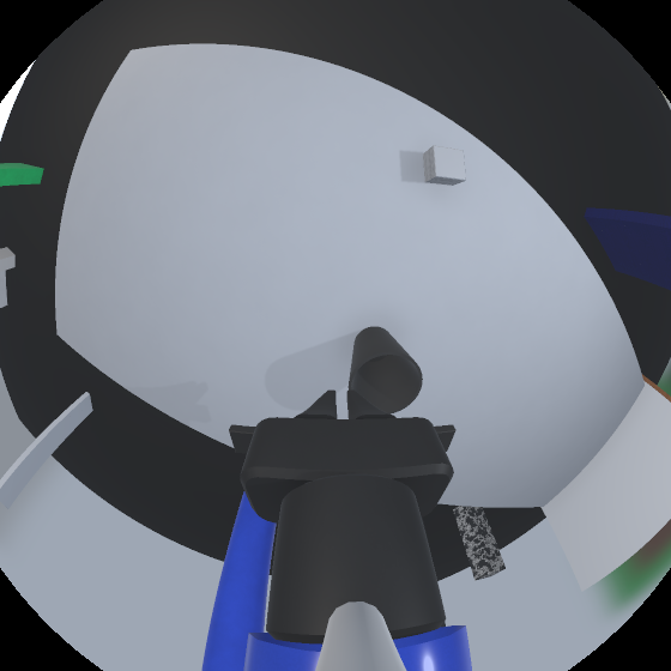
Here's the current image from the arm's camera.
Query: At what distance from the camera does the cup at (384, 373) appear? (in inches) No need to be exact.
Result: The camera is separated from the cup at (384, 373) by 12 inches.
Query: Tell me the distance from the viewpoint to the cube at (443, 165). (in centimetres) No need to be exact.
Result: The cube at (443, 165) lies at roughly 21 centimetres from the camera.
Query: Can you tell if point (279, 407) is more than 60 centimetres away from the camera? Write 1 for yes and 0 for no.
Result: 0
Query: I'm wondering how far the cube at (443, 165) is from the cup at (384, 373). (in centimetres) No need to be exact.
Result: distance from the cup at (384, 373) to the cube at (443, 165) is roughly 26 centimetres
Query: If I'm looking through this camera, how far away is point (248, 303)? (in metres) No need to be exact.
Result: The camera sees point (248, 303) at a depth of 0.31 metres.
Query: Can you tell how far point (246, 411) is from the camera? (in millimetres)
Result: Along the camera's viewing axis, point (246, 411) is 379 millimetres out.
